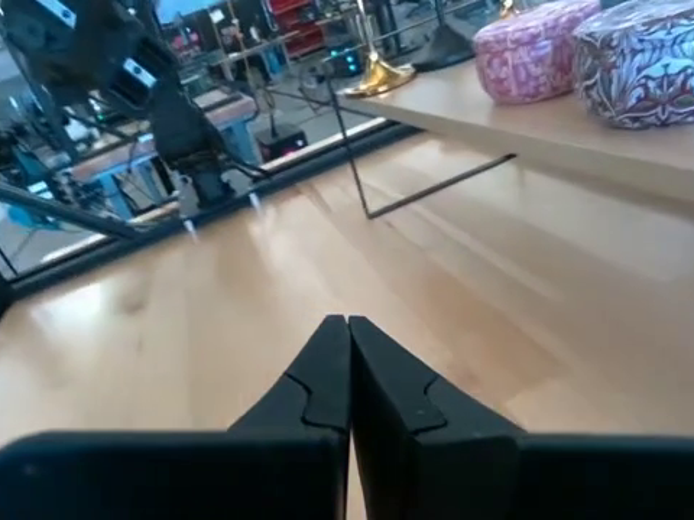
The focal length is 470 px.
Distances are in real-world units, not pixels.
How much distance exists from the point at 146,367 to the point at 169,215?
0.389 m

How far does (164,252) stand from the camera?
65.7cm

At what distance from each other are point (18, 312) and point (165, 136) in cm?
32.9

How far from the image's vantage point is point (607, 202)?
433 mm

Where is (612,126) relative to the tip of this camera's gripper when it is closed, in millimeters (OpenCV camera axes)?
(106, -72, 88)

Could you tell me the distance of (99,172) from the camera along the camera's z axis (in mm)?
1786

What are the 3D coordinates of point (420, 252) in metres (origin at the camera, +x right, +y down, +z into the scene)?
(0.068, -0.008, 0.451)

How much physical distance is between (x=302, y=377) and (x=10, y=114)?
245.1cm

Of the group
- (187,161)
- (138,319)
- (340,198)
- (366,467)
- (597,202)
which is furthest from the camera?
(187,161)

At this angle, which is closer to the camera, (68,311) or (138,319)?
(138,319)

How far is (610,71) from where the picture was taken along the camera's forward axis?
18.1cm

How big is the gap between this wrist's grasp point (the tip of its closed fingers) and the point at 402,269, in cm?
32.8

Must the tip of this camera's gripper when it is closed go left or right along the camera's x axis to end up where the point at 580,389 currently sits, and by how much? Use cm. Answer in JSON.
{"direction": "right", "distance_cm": 12.9}

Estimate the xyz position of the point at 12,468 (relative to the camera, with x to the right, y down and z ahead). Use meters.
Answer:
(-0.025, 0.015, 0.032)

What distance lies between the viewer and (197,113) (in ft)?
2.113

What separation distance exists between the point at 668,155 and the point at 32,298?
766 millimetres

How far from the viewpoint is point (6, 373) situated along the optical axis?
1.587 ft

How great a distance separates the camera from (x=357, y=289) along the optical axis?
427 millimetres

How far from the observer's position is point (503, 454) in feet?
0.131

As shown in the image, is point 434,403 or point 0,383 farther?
point 0,383

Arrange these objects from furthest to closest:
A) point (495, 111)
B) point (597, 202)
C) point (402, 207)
point (402, 207) > point (597, 202) > point (495, 111)

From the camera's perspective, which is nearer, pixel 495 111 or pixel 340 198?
pixel 495 111

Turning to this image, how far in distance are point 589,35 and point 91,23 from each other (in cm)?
33.1

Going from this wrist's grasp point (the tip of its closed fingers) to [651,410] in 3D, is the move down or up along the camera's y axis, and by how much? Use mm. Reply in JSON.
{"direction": "down", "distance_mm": 59}

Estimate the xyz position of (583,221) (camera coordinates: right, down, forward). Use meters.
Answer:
(0.200, -0.033, 0.417)

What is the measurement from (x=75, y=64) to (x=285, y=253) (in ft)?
0.911

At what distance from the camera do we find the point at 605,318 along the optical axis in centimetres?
31.5
